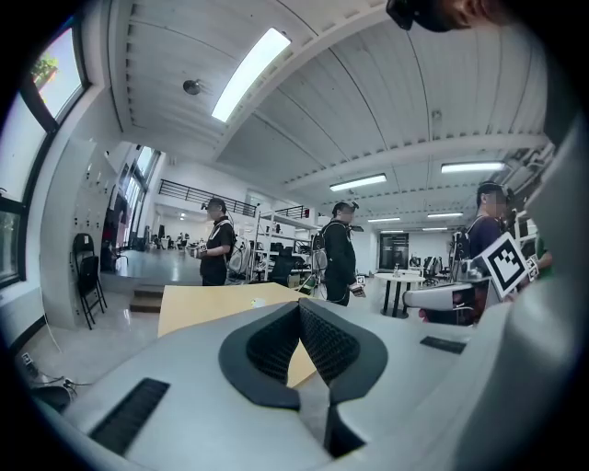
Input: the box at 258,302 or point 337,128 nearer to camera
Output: box at 258,302
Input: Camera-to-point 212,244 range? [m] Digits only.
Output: 1.35
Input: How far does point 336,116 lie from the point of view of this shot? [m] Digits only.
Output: 1.44
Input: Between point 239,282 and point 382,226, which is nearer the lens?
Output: point 239,282
